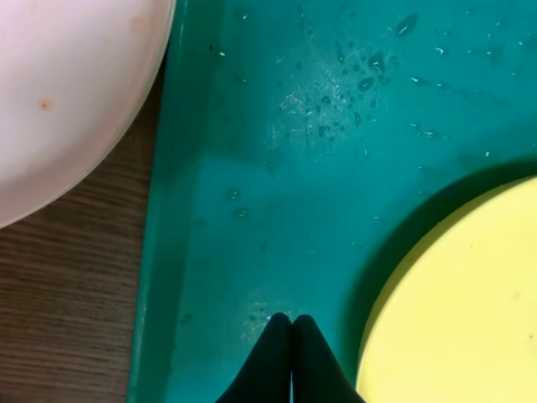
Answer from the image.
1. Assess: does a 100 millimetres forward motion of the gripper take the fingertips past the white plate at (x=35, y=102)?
Yep.
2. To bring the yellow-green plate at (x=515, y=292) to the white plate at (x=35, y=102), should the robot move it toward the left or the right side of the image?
Left.
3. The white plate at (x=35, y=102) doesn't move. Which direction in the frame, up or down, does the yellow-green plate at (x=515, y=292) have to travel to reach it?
Up.
